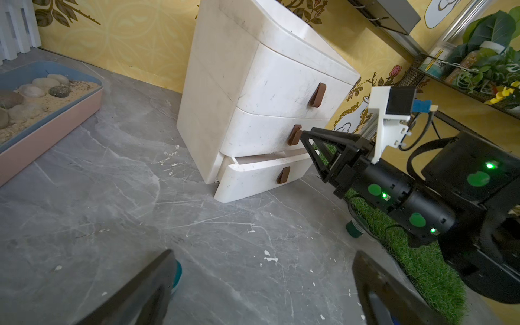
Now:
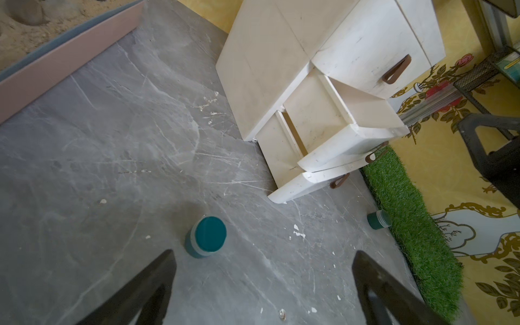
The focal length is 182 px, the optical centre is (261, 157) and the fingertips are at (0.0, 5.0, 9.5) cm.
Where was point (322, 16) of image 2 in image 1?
[235, 73]
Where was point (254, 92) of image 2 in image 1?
[206, 139]
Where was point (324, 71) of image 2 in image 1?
[249, 111]
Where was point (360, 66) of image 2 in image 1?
[281, 100]
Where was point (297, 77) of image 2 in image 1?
[231, 121]
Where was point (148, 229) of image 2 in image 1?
[105, 286]
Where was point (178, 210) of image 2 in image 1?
[137, 260]
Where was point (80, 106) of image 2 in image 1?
[41, 185]
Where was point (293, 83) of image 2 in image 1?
[230, 126]
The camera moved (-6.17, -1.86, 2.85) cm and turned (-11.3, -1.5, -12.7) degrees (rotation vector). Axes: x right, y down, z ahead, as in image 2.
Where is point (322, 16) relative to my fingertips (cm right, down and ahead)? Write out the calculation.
Same point in image 1: (235, 73)
Lens distortion: small
Without the rotation = (235, 73) rotated by (11.3, 1.5, 12.7) degrees = (263, 21)
Parallax in x = 263 - 322 = -59 px
Pixels from centre = 263 - 261 = 2 px
Depth = (focal length * move right - pixels from centre * move ahead) / parallax = (182 * (-6.17) - 2 * 2.85) / (-59) = (-1122.94 - 5.7) / (-59) = -1128.64 / (-59) = 19.1 cm
Right of the camera: about 6.4 cm
Down from the camera: about -13.9 cm
From the fingertips = (right, down, depth) - fingertips = (6.4, -13.9, 19.1) - (0.0, 5.0, 9.5) = (6.4, -18.9, 9.6) cm
Is that point where the fingertips would close? no
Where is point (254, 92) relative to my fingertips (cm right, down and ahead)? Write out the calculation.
Same point in image 1: (206, 139)
Lens distortion: small
Without the rotation = (206, 139) rotated by (11.3, 1.5, 12.7) degrees = (218, 90)
Parallax in x = 218 - 254 = -36 px
Pixels from centre = 218 - 261 = -43 px
Depth = (focal length * move right - pixels from centre * move ahead) / parallax = (182 * (-6.17) - (-43) * 2.85) / (-36) = (-1122.94 - (-122.55)) / (-36) = -1000.39 / (-36) = 27.8 cm
Right of the camera: about -1.0 cm
Down from the camera: about -9.3 cm
From the fingertips = (right, down, depth) - fingertips = (-1.0, -9.3, 27.8) - (0.0, 5.0, 9.5) = (-1.0, -14.3, 18.3) cm
Is that point where the fingertips would close? no
